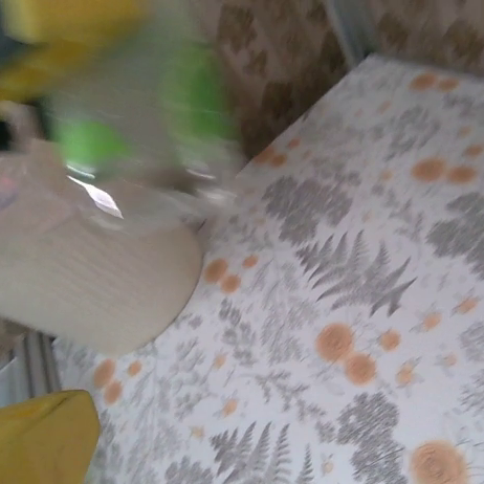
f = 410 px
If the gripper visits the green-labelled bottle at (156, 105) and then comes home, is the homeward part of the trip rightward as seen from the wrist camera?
yes
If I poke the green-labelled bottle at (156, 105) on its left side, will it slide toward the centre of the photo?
yes
